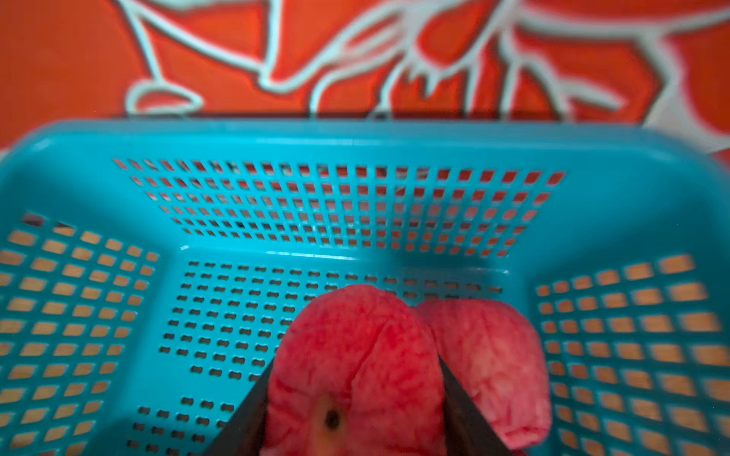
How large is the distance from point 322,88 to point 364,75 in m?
0.026

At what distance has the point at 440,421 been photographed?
0.228ft

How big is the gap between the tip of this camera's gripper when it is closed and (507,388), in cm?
6.7

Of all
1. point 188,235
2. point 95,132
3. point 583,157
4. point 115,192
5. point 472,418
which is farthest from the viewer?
point 188,235

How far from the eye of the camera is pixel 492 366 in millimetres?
111

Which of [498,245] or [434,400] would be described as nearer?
[434,400]

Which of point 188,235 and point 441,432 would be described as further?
point 188,235

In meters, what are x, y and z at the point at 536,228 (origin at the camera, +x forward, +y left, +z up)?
(0.155, -0.109, -0.003)

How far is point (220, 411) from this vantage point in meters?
0.175

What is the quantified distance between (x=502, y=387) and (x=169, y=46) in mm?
223

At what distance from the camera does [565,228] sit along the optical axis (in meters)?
0.147

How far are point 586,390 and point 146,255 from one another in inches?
11.80

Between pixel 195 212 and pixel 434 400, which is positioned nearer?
pixel 434 400

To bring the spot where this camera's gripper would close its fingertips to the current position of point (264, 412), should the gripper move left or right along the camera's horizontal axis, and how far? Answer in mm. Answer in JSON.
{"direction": "left", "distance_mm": 26}

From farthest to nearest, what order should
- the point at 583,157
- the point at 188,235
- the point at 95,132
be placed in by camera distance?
the point at 188,235, the point at 95,132, the point at 583,157

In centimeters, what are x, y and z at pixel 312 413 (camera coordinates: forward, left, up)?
(6.7, 1.2, -4.7)

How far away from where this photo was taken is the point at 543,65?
13.2 cm

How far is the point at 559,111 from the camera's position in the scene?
0.150 m

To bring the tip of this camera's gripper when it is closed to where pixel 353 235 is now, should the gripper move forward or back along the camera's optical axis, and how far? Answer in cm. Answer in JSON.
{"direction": "forward", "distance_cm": 9.2}

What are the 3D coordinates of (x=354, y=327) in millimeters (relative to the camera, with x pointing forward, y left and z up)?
(75, 1, -29)

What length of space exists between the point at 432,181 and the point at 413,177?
0.035 ft

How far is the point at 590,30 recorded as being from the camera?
0.382 feet

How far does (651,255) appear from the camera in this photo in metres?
0.112

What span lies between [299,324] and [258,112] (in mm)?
137

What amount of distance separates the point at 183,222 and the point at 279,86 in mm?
129

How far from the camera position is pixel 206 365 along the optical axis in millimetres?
188

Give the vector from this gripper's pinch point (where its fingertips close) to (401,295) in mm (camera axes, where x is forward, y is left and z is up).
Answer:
(98, -33, -1)
